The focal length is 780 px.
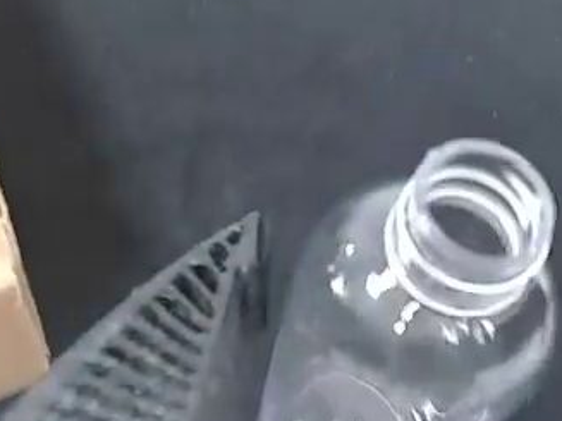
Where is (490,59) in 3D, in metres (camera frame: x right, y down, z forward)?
(0.072, -0.052, 0.262)

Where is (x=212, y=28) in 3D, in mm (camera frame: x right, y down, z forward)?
(-23, -60, 256)

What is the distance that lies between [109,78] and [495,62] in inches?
5.05

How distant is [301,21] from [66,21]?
0.248ft

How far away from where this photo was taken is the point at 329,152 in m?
0.24

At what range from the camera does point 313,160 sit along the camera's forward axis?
23.7cm

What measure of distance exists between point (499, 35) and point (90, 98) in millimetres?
140

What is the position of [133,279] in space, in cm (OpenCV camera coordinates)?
(-3.9, 1.8, 21.4)

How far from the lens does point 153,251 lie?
219mm

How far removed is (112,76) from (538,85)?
14.1 cm

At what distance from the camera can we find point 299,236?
0.745 ft

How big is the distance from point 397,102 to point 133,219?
0.297ft

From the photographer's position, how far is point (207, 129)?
0.783 ft

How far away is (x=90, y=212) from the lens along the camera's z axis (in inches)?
8.76

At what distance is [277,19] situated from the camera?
0.26 metres

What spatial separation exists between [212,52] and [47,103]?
0.05 meters

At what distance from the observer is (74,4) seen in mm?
256

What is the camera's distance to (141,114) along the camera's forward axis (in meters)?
0.24
